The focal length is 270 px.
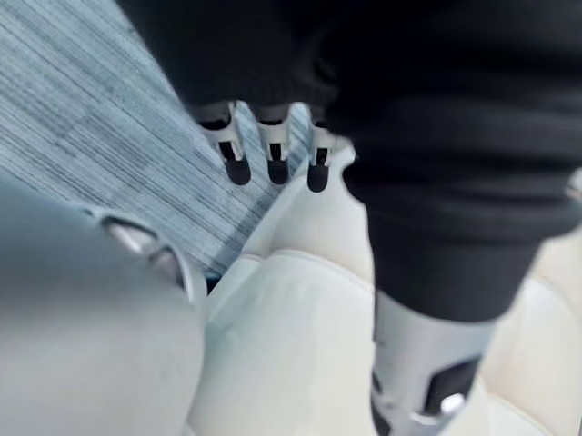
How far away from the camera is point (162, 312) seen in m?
0.13

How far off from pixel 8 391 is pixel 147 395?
0.189ft

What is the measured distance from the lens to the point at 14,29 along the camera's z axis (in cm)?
44.6

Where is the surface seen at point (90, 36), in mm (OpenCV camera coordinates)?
(-381, -349, 497)

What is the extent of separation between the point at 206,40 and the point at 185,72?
0.57 inches

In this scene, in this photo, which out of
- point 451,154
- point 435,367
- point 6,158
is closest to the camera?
point 451,154

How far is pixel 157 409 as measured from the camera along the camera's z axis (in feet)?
0.41

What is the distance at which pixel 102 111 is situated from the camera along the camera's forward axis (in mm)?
491

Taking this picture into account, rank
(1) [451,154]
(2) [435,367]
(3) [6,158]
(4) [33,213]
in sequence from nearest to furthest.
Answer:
(1) [451,154], (2) [435,367], (4) [33,213], (3) [6,158]

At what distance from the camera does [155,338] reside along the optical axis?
122 millimetres

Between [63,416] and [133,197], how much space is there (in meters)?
0.48

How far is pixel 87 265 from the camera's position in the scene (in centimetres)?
10.1

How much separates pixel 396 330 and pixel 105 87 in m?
0.64

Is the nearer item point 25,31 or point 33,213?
point 33,213

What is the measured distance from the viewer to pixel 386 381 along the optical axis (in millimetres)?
79

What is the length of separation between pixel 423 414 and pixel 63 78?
2.191ft

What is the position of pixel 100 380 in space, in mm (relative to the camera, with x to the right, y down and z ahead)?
(-68, 53, 94)

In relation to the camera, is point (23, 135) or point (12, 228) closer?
point (12, 228)

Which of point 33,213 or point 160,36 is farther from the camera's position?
point 33,213

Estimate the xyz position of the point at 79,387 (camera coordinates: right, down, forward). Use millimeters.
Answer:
(-70, 52, 88)

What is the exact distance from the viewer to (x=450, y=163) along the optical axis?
0.05 meters

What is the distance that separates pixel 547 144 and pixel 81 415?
0.14 m

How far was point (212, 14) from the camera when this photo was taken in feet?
0.18
